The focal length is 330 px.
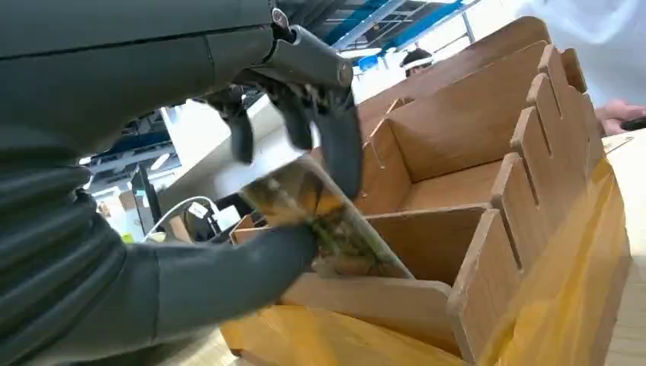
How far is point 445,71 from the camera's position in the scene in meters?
0.215

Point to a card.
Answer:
(328, 218)

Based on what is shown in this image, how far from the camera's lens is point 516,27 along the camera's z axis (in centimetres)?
19.0
